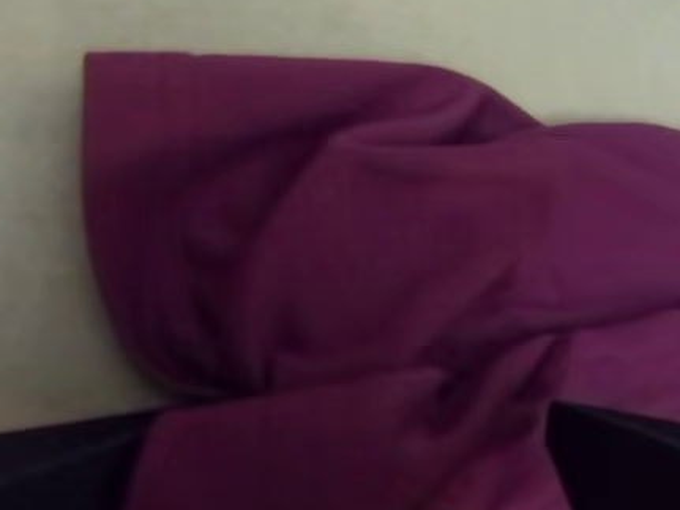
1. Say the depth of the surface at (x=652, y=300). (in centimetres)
15.8
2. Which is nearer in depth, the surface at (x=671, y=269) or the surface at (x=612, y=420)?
surface at (x=612, y=420)
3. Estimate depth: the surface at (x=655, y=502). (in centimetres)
6.3
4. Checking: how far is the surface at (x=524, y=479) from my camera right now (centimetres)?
11.4
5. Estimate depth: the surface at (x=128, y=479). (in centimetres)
7.2
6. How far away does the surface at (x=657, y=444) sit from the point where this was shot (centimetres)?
6.4
